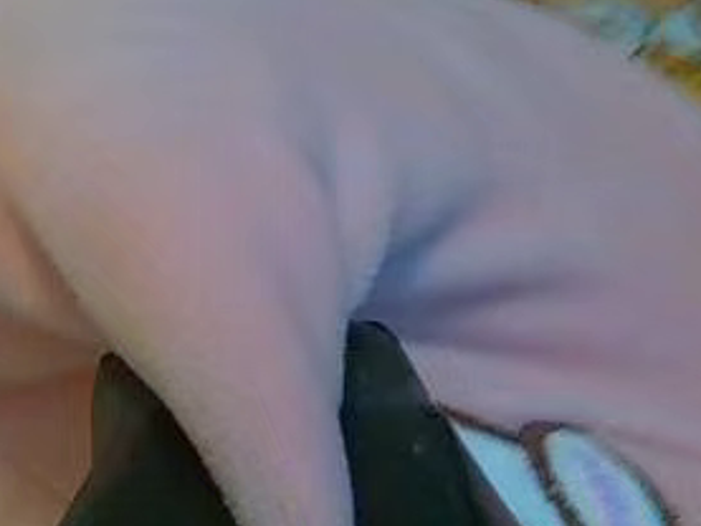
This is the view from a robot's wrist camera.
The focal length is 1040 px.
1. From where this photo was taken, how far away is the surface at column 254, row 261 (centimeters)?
7.3 centimeters
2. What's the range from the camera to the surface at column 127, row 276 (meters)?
0.073 meters
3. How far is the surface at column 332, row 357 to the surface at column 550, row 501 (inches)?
1.8 inches
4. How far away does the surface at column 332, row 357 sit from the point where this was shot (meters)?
0.072 meters
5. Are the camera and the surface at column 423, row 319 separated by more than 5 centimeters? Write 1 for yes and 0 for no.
1
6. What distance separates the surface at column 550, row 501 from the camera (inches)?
4.3 inches
